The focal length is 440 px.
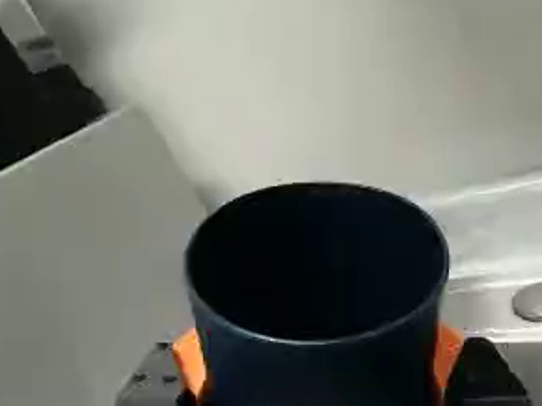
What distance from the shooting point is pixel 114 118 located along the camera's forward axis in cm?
52.3

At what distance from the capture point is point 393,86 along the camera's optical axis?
482 millimetres

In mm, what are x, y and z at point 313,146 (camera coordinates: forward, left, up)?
(563, -55, 70)

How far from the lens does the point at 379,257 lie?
0.151 metres

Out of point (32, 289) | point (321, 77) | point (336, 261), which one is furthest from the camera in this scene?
point (321, 77)

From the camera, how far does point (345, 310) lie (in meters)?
0.162

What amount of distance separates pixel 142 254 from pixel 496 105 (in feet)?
1.346

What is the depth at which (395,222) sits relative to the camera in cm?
14.1

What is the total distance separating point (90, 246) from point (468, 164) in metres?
0.411

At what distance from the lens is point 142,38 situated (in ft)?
1.958

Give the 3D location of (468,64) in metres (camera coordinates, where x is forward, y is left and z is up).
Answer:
(0.437, -0.197, 0.137)

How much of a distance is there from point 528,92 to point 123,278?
1.491ft

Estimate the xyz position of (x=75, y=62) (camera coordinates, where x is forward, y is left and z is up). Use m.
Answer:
(0.668, 0.268, 0.192)

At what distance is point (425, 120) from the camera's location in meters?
0.483

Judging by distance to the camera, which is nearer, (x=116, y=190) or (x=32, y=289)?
(x=32, y=289)

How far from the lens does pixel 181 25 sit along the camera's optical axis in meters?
0.564

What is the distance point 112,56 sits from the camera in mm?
633

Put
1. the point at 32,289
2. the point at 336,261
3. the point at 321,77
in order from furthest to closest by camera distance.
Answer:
the point at 321,77, the point at 32,289, the point at 336,261

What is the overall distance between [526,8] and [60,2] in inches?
21.91

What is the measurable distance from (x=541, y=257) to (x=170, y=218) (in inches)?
16.95

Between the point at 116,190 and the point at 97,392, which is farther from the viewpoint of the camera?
the point at 116,190

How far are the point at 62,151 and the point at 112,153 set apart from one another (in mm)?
55

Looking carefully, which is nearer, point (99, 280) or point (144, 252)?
point (99, 280)
